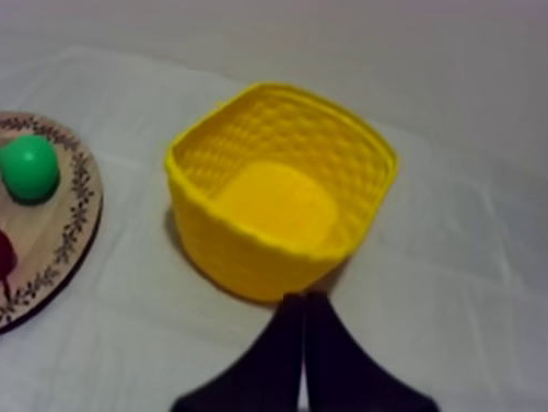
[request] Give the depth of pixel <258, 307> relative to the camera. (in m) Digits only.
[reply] 0.392
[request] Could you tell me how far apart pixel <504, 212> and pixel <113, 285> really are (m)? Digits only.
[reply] 0.546
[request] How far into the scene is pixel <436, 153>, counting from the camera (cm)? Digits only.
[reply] 62.8
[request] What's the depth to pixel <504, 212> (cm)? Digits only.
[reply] 58.1
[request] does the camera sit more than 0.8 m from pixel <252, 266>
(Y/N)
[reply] N
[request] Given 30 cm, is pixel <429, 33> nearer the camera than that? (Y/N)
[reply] N
